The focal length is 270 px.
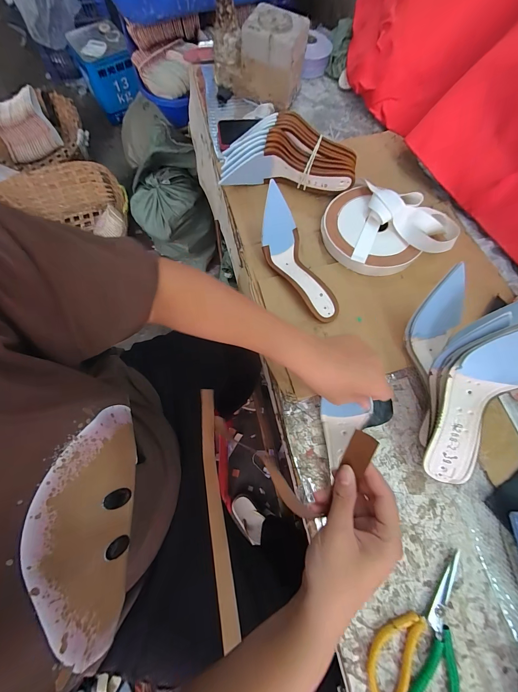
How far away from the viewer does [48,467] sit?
0.210 metres

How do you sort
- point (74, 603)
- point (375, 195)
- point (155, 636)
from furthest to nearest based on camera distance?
point (375, 195) > point (155, 636) > point (74, 603)

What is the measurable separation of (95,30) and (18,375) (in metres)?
2.214

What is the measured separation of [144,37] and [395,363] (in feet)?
3.801

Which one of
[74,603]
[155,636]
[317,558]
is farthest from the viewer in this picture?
[155,636]

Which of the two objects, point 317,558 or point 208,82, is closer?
point 317,558

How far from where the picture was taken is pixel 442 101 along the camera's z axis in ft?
1.661

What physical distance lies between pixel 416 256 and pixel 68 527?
1.910 feet

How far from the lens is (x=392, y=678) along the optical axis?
32.8 cm

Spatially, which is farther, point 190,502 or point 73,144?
point 73,144

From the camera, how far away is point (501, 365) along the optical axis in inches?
12.91

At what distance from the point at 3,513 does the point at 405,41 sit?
92.1 centimetres

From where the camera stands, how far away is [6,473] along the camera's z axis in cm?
18.9

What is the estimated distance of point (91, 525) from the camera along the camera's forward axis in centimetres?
22.5

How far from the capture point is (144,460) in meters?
0.392

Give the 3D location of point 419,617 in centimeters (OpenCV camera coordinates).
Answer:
(20.4, 34.3, 34.5)

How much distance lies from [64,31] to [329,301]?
2244 millimetres

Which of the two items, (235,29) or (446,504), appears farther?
(235,29)

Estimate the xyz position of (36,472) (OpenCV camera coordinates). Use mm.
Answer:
(-166, 94, 203)

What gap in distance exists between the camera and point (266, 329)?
0.330m

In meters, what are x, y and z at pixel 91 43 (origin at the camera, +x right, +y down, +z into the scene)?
(-0.869, -1.570, 1.416)

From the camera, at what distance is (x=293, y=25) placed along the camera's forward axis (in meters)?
0.525

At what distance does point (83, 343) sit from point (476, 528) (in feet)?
1.818
